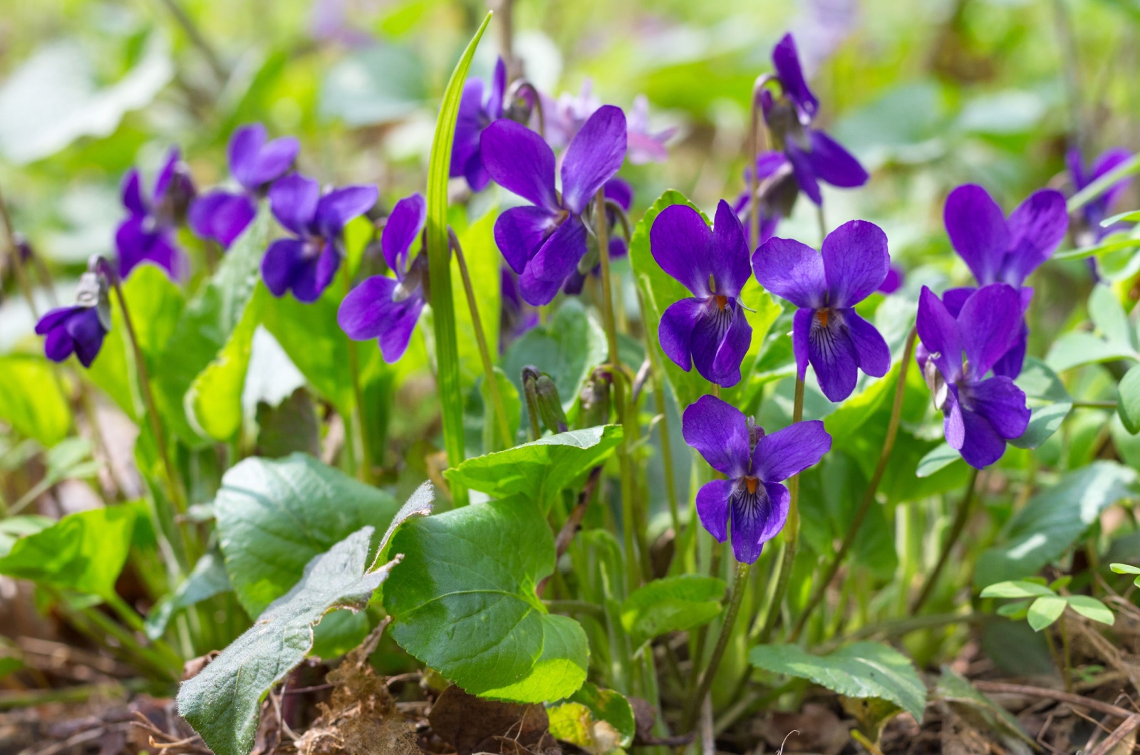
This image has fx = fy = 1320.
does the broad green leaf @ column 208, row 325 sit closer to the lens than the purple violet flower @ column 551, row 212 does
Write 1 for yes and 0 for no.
0
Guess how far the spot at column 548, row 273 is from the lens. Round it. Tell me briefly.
Around 14 cm.
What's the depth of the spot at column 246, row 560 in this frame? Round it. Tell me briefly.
About 16 cm.
